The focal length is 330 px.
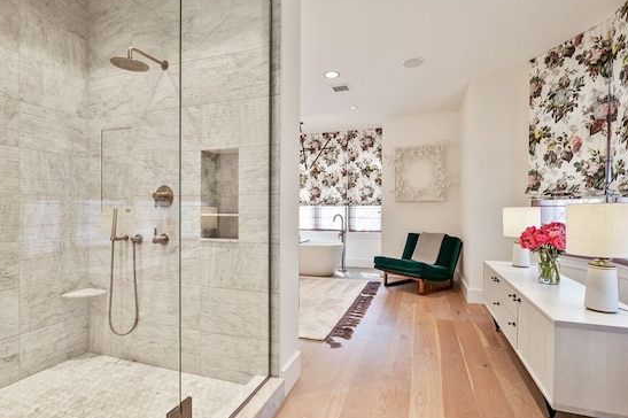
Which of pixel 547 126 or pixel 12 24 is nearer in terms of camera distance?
pixel 12 24

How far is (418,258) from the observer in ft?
15.5

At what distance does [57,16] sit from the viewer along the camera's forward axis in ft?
6.07

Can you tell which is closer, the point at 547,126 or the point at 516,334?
the point at 516,334

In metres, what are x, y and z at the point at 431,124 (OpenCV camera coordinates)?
(1.78, -1.28, 5.10)

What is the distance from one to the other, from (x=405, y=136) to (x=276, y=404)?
4451mm

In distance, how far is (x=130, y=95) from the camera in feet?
6.03

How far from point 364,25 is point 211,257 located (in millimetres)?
2196

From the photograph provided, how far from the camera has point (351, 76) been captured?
373cm

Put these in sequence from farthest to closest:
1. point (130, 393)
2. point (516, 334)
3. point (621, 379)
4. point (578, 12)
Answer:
point (578, 12)
point (516, 334)
point (130, 393)
point (621, 379)

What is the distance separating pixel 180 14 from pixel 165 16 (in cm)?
9

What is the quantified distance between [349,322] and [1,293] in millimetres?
2490

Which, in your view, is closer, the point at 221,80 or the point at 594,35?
the point at 221,80

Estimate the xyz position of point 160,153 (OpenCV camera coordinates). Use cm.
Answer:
(-83, -30, 180)

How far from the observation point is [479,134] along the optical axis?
12.1 feet

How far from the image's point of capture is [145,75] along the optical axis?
1.79 metres

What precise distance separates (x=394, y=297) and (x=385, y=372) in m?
1.92

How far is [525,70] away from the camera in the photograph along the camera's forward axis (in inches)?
139

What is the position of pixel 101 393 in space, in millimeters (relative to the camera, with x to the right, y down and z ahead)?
(-1093, 948, 1704)

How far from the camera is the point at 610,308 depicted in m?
1.63

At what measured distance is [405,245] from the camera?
499 cm

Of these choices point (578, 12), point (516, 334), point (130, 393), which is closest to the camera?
point (130, 393)

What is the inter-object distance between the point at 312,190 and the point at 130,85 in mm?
4704
